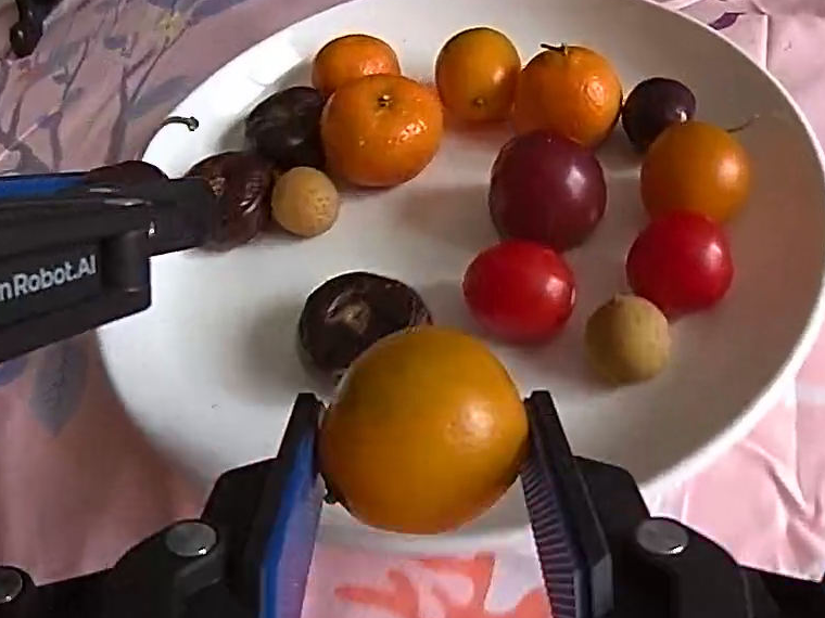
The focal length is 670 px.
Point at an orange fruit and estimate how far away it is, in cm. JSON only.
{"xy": [422, 426], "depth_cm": 10.5}
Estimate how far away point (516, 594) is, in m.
0.157
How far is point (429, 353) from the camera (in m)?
0.113
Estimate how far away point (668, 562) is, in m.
0.071
